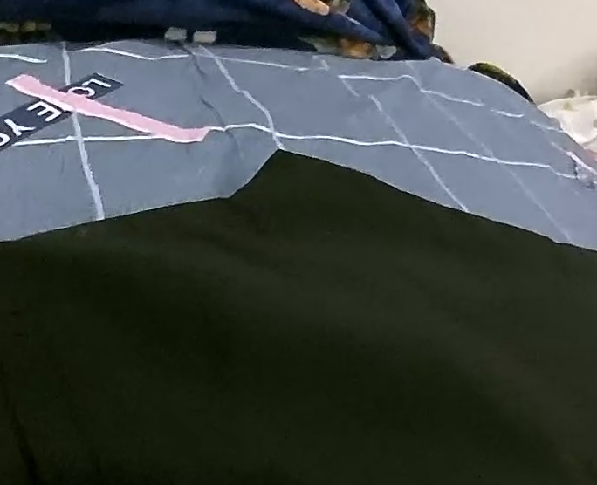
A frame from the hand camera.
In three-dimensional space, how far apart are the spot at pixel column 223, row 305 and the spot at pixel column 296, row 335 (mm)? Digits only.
27
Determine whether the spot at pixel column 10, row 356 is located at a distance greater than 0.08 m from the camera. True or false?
true
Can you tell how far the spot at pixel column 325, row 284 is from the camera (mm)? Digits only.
214
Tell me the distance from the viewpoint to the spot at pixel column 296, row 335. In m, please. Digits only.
0.182
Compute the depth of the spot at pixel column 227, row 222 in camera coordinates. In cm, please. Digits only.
22.3
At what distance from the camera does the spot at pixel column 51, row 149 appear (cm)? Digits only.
25.7
